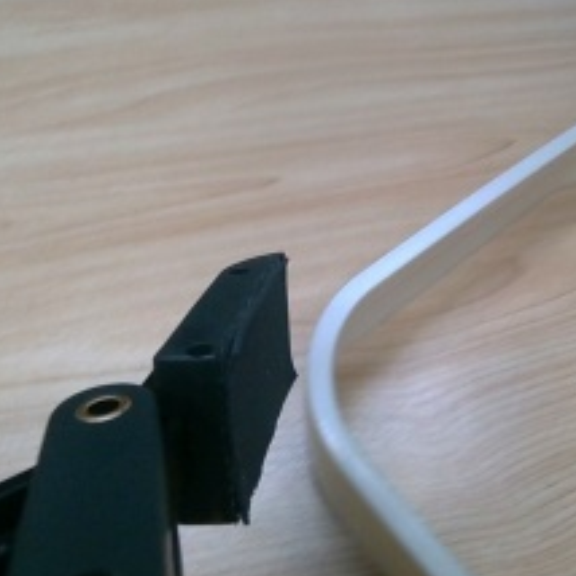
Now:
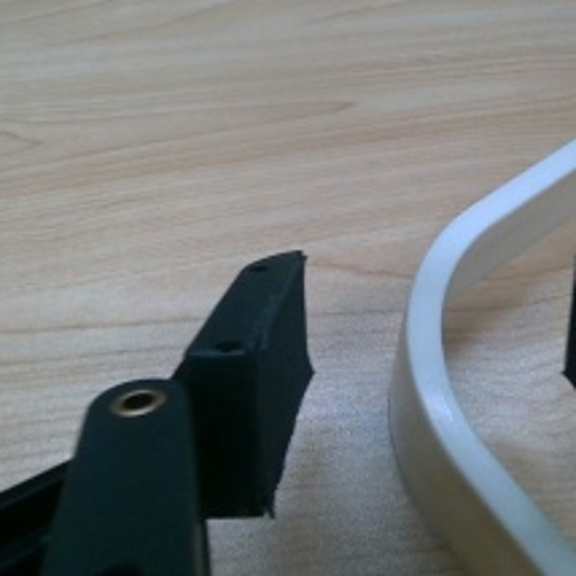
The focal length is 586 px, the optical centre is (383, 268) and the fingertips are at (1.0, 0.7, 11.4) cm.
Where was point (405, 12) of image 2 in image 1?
[323, 94]
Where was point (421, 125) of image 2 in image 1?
[334, 195]
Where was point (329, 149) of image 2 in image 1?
[258, 219]
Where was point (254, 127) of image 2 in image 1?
[195, 203]
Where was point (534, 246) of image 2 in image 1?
[425, 293]
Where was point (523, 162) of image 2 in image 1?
[417, 224]
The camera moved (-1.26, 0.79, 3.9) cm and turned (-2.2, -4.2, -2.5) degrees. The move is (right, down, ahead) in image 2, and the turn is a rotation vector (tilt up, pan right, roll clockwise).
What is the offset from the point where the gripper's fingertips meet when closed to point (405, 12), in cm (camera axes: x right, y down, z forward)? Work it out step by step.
In image 1: (323, 94)
Lens distortion: small
With the camera's turn undone = (323, 94) rotated by (2.2, 4.2, 2.5) degrees = (374, 68)
Disparity in y = 68 - 12 = 56 px
Pixels from centre = 68 - 268 = -200 px
Depth = (focal length * move down - pixels from centre * move ahead) / disparity = (586 * 0.79 - (-200) * 3.9) / 56 = (462.94 - (-780)) / 56 = 1242.94 / 56 = 22.2 cm
Right of the camera = (x - centre x) * depth / focal length = (405 - 383) * 22.2 / 586 = 0.8 cm
Down from the camera = (y - centre y) * depth / focal length = (12 - 268) * 22.2 / 586 = -9.7 cm
From the fingertips = (right, down, depth) - fingertips = (0.8, -9.7, 22.2) - (1.0, 0.7, 11.4) = (-0.2, -10.4, 10.8) cm
Would closing now pinch that exact spot? no
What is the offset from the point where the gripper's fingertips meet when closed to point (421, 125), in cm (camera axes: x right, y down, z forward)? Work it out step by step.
In image 1: (334, 195)
Lens distortion: small
With the camera's turn undone = (334, 195) rotated by (2.2, 4.2, 2.5) degrees = (381, 171)
Disparity in y = 171 - 125 = 46 px
Pixels from centre = 171 - 268 = -97 px
Depth = (focal length * move down - pixels from centre * move ahead) / disparity = (586 * 0.79 - (-97) * 3.9) / 46 = (462.94 - (-378.3)) / 46 = 841.24 / 46 = 18.3 cm
Right of the camera = (x - centre x) * depth / focal length = (421 - 383) * 18.3 / 586 = 1.2 cm
Down from the camera = (y - centre y) * depth / focal length = (125 - 268) * 18.3 / 586 = -4.5 cm
From the fingertips = (right, down, depth) - fingertips = (1.2, -4.5, 18.3) - (1.0, 0.7, 11.4) = (0.2, -5.2, 6.9) cm
Would closing now pinch that exact spot? no
